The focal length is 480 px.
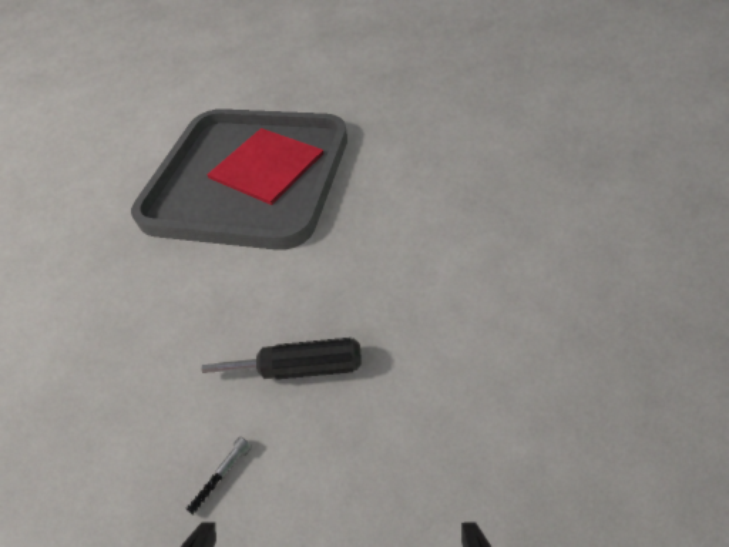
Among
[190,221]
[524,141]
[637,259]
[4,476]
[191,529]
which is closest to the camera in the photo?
[191,529]

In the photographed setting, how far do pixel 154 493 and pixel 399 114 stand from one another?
13.62 inches

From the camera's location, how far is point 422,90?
1.489 ft

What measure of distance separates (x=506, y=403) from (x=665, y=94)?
32.7cm

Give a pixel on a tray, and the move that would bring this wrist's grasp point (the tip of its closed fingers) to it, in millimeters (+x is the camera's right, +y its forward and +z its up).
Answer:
(228, 205), offset (-99, 245, 124)

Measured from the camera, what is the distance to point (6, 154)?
455mm

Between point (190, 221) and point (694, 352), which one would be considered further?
point (190, 221)

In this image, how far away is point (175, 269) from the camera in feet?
1.13

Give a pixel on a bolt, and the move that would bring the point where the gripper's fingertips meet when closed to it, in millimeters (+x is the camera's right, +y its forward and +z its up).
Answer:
(221, 472), offset (-66, 115, -31)

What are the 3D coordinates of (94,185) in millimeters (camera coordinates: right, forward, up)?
(-232, 413, 75)

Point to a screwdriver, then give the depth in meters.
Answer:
[299,359], 0.269 meters

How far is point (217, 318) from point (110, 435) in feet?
0.29

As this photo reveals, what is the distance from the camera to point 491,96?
43.7cm

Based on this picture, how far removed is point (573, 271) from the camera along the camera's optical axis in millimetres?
311

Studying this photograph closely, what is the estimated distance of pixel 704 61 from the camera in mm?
438

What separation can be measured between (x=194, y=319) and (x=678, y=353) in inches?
11.49

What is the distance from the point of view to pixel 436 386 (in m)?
0.27

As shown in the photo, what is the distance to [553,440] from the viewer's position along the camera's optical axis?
0.25 metres

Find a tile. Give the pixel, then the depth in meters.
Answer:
[265,165], 0.396 meters

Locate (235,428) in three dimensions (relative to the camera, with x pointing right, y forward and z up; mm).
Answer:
(-72, 268, -86)

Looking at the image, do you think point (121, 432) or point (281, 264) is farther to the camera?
point (281, 264)
